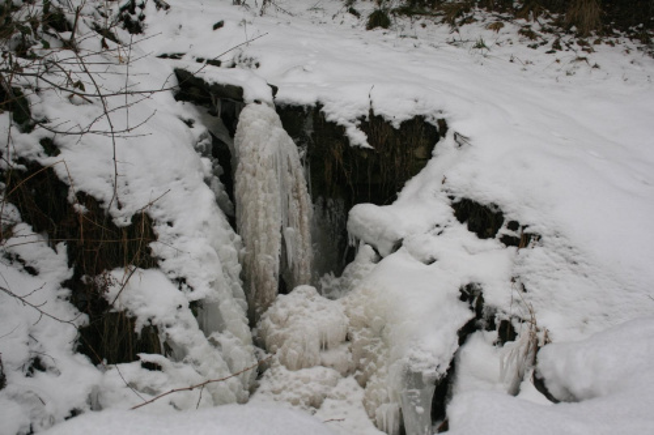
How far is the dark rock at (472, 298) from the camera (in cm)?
316.4
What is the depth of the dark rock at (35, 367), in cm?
227.3
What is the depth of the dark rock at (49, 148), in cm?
270.3
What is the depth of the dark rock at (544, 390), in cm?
186.8
